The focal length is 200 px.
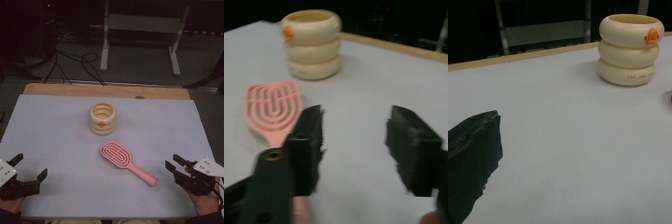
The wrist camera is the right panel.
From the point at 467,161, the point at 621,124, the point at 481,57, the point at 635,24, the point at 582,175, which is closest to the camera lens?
the point at 467,161

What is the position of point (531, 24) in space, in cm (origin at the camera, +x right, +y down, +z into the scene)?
(-22.8, -71.6, 169.2)

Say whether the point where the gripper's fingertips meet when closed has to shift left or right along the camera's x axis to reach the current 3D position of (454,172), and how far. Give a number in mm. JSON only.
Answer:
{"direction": "left", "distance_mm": 53}

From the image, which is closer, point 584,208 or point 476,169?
point 476,169

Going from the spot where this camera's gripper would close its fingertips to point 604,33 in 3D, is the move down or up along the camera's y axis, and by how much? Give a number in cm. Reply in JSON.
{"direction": "up", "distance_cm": 13.0}

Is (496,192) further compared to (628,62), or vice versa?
(628,62)

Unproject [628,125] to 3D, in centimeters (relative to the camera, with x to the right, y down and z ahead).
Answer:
(8.9, 1.7, 25.3)

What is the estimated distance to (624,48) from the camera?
11.78 inches

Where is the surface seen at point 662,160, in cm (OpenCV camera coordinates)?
(10.8, 5.1, 20.4)

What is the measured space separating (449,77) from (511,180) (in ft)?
0.898

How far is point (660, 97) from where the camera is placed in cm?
30.3

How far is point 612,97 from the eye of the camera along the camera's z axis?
0.309 m

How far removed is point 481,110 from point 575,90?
0.474 ft

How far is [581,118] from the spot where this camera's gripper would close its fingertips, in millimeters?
159

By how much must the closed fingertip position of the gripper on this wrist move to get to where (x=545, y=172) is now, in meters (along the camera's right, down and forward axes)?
(-0.035, 0.052, 0.091)

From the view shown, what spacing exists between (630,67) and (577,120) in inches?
5.07

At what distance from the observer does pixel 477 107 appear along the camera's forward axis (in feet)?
1.000

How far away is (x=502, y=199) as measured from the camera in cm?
18.2

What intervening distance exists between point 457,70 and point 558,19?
1.532 metres

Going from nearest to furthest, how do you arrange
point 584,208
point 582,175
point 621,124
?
1. point 584,208
2. point 582,175
3. point 621,124

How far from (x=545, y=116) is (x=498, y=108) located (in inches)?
2.87

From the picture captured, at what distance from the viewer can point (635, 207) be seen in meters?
0.165

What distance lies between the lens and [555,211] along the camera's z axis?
0.169 metres

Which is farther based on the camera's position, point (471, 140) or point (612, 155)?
point (612, 155)

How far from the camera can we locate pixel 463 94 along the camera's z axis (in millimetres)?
334

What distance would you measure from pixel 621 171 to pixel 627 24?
0.691ft

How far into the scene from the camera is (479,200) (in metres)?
0.183
